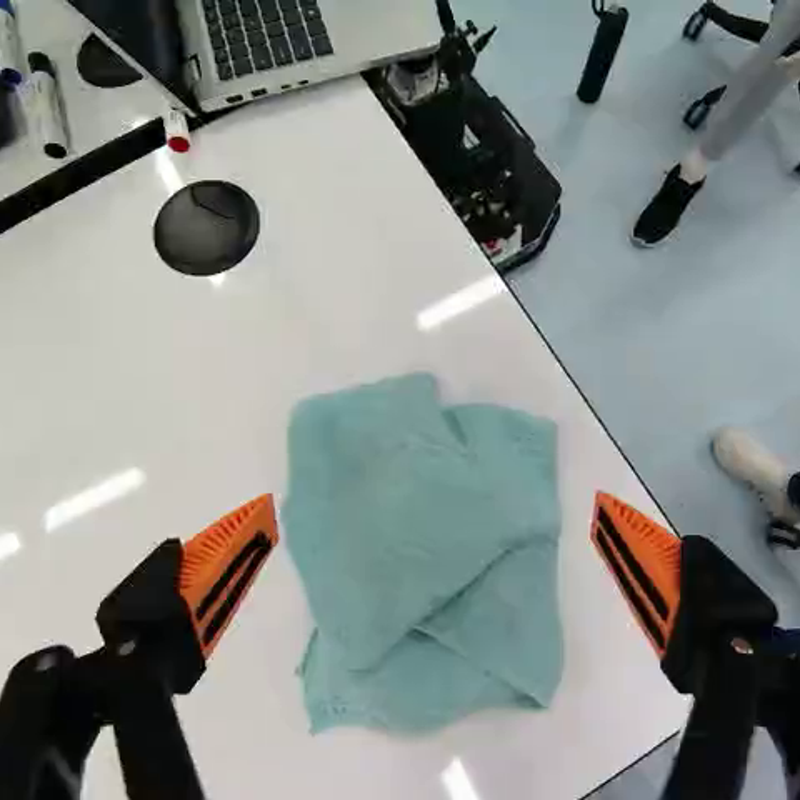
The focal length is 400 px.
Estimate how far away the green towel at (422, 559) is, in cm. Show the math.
Actual size ≈ 22.3 cm
Edges: (413, 376), (431, 728)
Size in the image = √((431 - 413)² + (728 - 376)²) = 352 px
Distance from the camera = focal length · actual size / size in the image = 400 · 22.3 / 352 = 25.3 cm
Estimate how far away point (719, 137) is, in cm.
103.6
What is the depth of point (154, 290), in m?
0.328
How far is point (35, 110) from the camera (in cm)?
33.9
